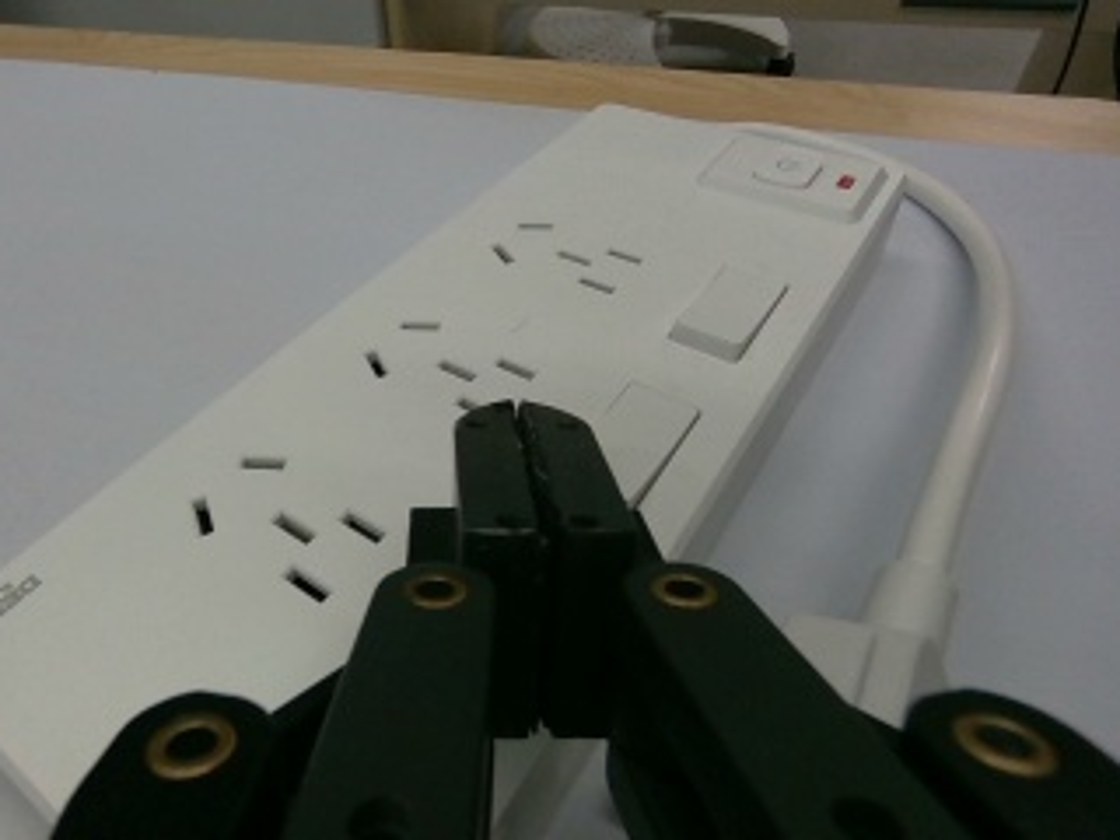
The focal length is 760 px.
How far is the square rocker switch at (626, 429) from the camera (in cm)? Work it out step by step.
True size ≈ 1.3 cm
Edges: (604, 414), (667, 458)
Size in the image = √((667 - 604)² + (458 - 414)²) = 77 px
Distance from the camera = focal length × true size / size in the image = 760 × 1.3 / 77 = 12.8 cm
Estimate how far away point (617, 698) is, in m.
0.074
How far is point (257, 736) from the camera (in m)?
0.057
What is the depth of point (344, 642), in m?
0.097
